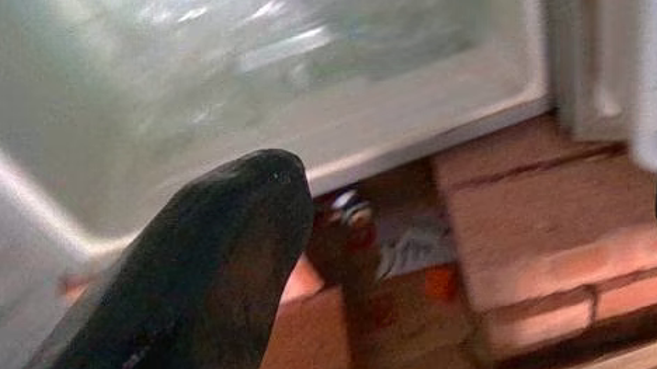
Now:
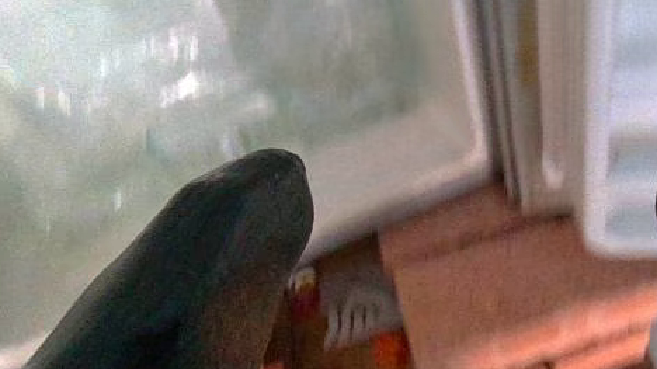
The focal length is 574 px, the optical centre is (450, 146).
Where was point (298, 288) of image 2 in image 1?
[355, 219]
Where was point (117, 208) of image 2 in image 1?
[199, 126]
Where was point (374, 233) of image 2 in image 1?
[431, 165]
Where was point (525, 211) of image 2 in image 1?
[579, 139]
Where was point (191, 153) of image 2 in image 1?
[265, 81]
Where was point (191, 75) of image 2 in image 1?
[268, 4]
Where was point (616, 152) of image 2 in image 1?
out of view
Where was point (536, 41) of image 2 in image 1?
out of view
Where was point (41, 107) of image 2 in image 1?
[136, 30]
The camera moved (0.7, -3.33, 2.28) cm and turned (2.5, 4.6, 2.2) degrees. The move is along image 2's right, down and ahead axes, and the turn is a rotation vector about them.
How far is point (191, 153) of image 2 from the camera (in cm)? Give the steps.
Same point in image 1: (265, 81)
Lens distortion: small
With the camera's turn undone = (265, 81) rotated by (-2.5, -4.6, -2.2) degrees = (212, 113)
Shift in y = 113 - 153 = -40 px
Pixels from centre = 113 - 146 = -33 px
Depth = (focal length * move down - pixels from centre * move ahead) / shift = (574 * (-3.33) - (-33) * 2.28) / (-40) = (-1911.42 - (-75.24)) / (-40) = -1836.18 / (-40) = 45.9 cm
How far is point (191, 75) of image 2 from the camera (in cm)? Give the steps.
Same point in image 1: (268, 4)
Lens distortion: small
With the camera's turn undone = (268, 4) rotated by (-2.5, -4.6, -2.2) degrees = (213, 35)
Shift in y = 35 - 75 = -40 px
Pixels from centre = 35 - 146 = -111 px
Depth = (focal length * move down - pixels from centre * move ahead) / shift = (574 * (-3.33) - (-111) * 2.28) / (-40) = (-1911.42 - (-253.08)) / (-40) = -1658.34 / (-40) = 41.5 cm
